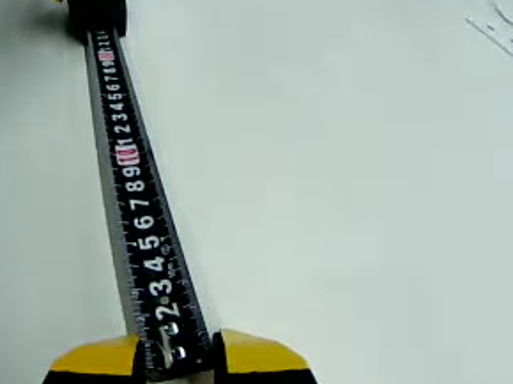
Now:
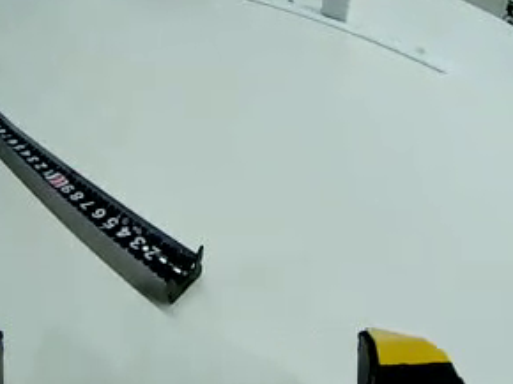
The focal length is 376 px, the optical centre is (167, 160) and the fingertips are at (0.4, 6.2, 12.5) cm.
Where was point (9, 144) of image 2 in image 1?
[106, 89]
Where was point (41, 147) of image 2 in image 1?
[137, 105]
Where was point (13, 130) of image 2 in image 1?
[124, 73]
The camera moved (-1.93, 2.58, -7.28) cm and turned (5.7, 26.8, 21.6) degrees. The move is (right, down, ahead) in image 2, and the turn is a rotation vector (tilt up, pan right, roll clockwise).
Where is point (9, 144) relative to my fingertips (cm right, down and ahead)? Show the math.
Same point in image 1: (106, 89)
Lens distortion: too large to triangulate
Depth by eye ~ 24.8 cm
Right of the camera ~ -11.1 cm
Down from the camera ~ -1.1 cm
Offset = (right, down, depth) - fingertips = (-11.1, -1.1, 24.8) - (0.4, 6.2, 12.5) = (-11.5, -7.3, 12.3) cm
Would the fingertips close on that exact spot? no
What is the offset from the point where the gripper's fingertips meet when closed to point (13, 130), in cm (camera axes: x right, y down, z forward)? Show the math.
Same point in image 1: (124, 73)
Lens distortion: too large to triangulate
Depth by eye ~ 26.3 cm
Right of the camera ~ -11.5 cm
Down from the camera ~ -2.3 cm
Offset = (right, down, depth) - fingertips = (-11.5, -2.3, 26.3) - (0.4, 6.2, 12.5) = (-11.9, -8.5, 13.8) cm
Would the fingertips close on that exact spot? no
